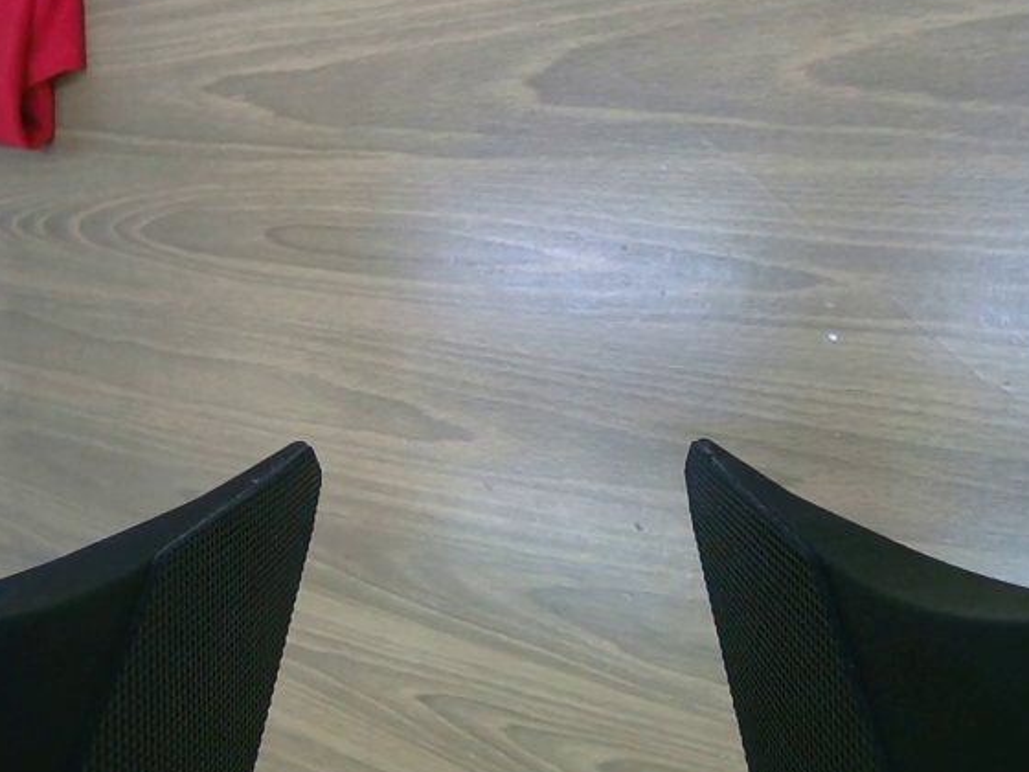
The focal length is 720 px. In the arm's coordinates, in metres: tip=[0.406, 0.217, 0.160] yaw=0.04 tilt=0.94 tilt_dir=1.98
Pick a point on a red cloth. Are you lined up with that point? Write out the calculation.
Red cloth: pixel (10, 17)
Spot straight below the gripper: (676, 407)
Error right in the picture ≈ -0.375 m
Error up in the picture ≈ 0.215 m
Picture right, in the arm's axes = (cos(yaw), sin(yaw)) = (cos(0.04), sin(0.04)) = (0.999, 0.040)
Picture up, in the arm's axes = (-sin(yaw), cos(yaw)) = (-0.040, 0.999)
Move = error right × picture right + error up × picture up = -0.375 × (0.999, 0.040) + 0.215 × (-0.040, 0.999) = (-0.383, 0.200) m
Goal = tip + move = (0.406, 0.217) + (-0.383, 0.200) = (0.023, 0.417) m
Length of the move = √((-0.383)² + 0.200²) = 0.432 m
Lined up (within 0.02 m)? 0.432 ≥ 0.02, so no
